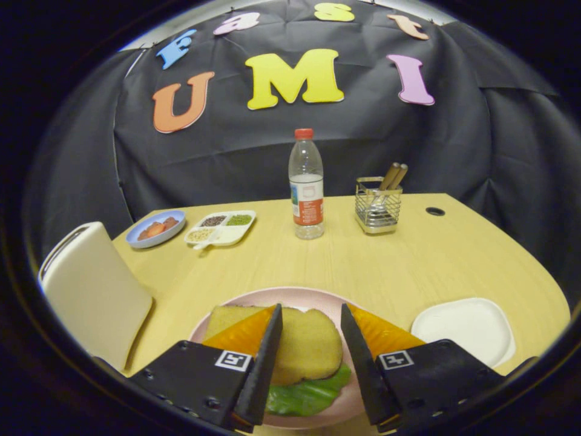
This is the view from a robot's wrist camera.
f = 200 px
Prompt: Please report the distance between the lens and point 213,303. Reply in plain English.
Response: Point 213,303 sits about 24.2 cm away.

Prompt: Please tell me the depth of point 238,272 as seen from the camera. Reply in plain English.
Response: Roughly 30.7 cm.

Prompt: Where in the image do you see a pink plate, and how far from the camera (in cm)?
Response: 288,294, 22.1 cm

Prompt: Give the pixel coordinates of the blue dish.
Response: 155,230

